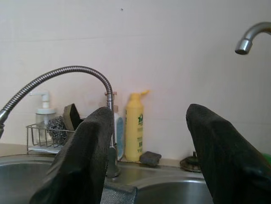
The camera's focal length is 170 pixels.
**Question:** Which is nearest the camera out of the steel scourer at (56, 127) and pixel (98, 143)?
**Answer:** pixel (98, 143)

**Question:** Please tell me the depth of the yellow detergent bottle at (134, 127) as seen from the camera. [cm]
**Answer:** 48.6

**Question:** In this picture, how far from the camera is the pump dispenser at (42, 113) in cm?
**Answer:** 52.2

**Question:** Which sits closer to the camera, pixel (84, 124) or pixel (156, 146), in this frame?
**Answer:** pixel (84, 124)

